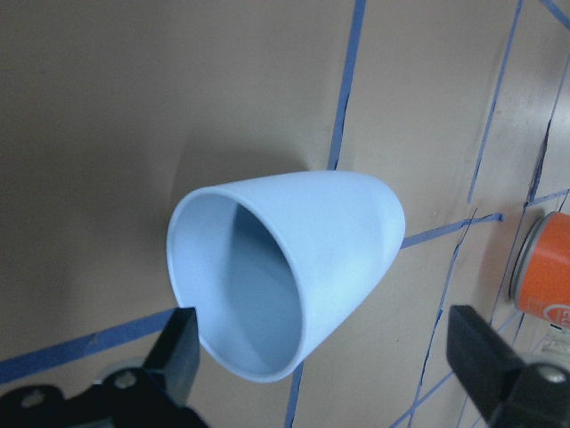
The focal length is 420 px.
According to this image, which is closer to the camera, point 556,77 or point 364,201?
point 364,201

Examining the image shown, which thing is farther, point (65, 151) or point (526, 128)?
point (526, 128)

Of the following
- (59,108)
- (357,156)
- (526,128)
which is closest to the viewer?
(59,108)

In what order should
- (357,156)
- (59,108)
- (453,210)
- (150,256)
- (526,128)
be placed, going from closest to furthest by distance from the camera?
1. (59,108)
2. (150,256)
3. (357,156)
4. (453,210)
5. (526,128)

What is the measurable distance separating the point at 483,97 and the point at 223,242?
0.311 meters

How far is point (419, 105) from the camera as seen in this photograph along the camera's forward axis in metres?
0.311

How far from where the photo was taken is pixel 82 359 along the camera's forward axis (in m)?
0.174

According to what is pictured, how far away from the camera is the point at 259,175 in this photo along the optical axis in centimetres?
21.5

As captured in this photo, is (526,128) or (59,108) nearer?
(59,108)

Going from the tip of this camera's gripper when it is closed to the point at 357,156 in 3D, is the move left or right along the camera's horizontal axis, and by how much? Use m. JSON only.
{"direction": "right", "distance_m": 0.031}

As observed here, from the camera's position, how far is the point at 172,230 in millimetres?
175

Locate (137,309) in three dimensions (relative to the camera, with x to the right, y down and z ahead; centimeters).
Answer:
(-6.9, 4.3, 18.6)

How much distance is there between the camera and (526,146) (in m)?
0.533

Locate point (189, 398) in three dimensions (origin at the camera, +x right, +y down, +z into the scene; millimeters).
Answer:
(-56, 101, 226)

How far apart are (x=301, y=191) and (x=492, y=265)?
50.2 cm

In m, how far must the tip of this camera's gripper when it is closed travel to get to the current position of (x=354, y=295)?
0.019

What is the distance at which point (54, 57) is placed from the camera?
0.445 ft

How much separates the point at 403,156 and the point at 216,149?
0.562ft

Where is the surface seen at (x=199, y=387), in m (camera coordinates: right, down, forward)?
(-0.051, 0.096, 0.229)

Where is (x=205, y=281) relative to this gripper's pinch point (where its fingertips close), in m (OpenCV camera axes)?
(-0.052, -0.007, 0.033)

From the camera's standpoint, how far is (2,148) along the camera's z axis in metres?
0.133

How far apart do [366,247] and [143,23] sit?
0.400 ft

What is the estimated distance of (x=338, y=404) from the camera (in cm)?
36.0

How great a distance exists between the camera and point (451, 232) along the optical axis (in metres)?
0.431

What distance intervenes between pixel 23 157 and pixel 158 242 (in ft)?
0.208

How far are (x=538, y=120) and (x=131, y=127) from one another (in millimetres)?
540

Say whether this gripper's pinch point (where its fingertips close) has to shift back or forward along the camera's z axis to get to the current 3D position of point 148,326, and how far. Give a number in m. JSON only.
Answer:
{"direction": "forward", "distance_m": 0.034}
